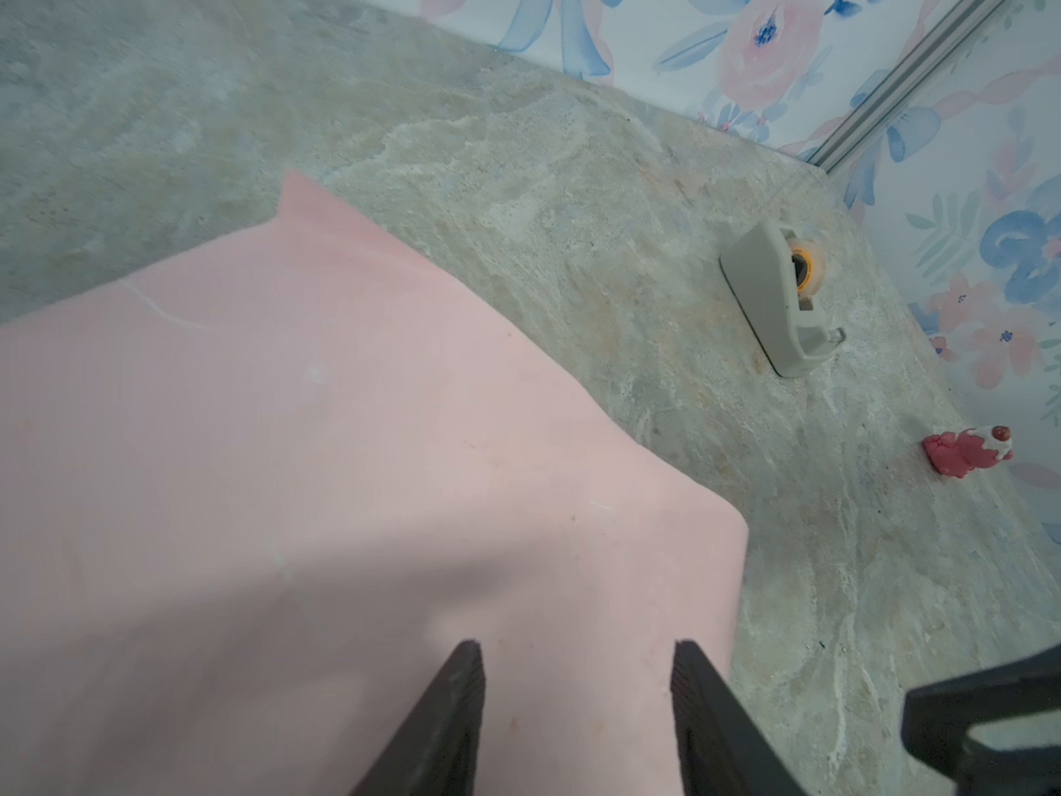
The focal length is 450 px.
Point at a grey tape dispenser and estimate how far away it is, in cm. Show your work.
Position in the image: (778, 304)
Endpoints: (754, 228), (825, 361)
Size in the image = sqrt((825 - 754)^2 + (361 - 228)^2) = 151 px
True size: about 11.8 cm
Distance from the camera = focal length * true size / size in the image = 450 * 11.8 / 151 = 35.2 cm
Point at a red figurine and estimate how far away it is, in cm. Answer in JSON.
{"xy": [965, 452], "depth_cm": 41.7}
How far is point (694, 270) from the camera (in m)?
0.376
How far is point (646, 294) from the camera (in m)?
0.329
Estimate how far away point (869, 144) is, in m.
0.662
